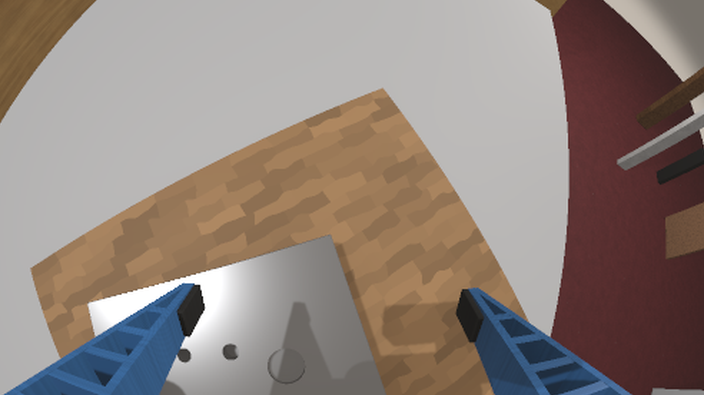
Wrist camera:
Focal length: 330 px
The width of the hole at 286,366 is 23 millimeters.
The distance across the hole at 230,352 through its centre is 11 millimeters.
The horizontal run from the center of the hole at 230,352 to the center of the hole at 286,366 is 35 millimeters.
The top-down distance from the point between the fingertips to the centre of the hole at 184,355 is 86 millimeters.
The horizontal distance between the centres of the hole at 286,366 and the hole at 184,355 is 64 millimeters.
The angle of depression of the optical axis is 68°.
